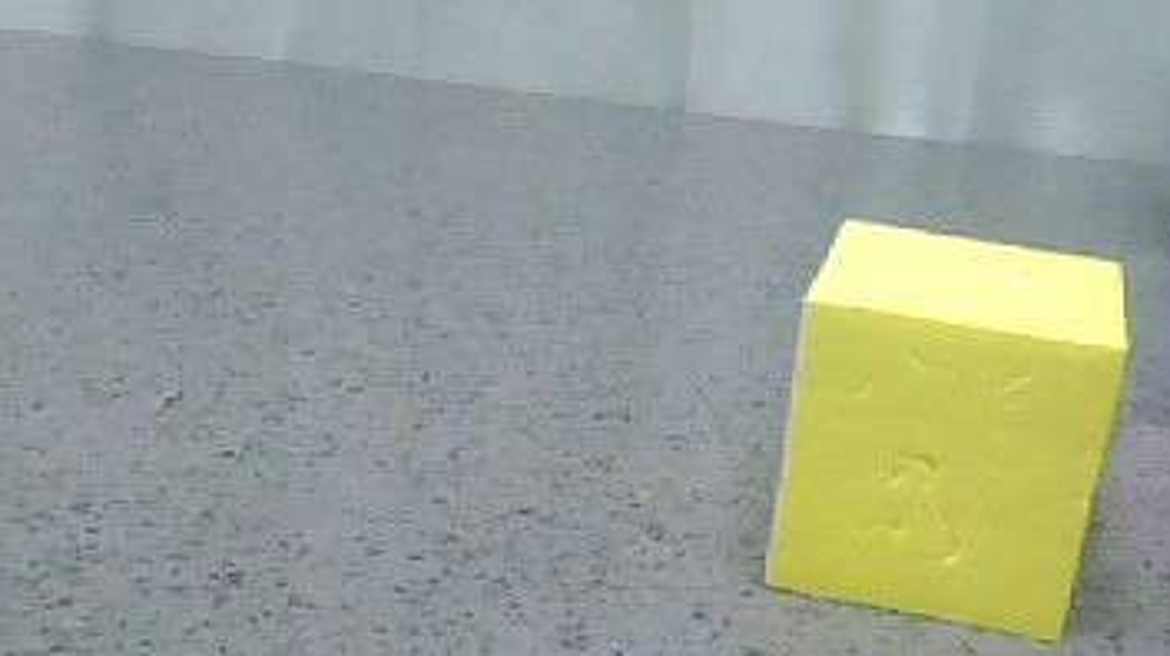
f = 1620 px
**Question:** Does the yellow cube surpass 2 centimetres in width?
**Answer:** Yep

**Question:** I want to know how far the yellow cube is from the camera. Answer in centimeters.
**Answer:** Around 31 centimetres

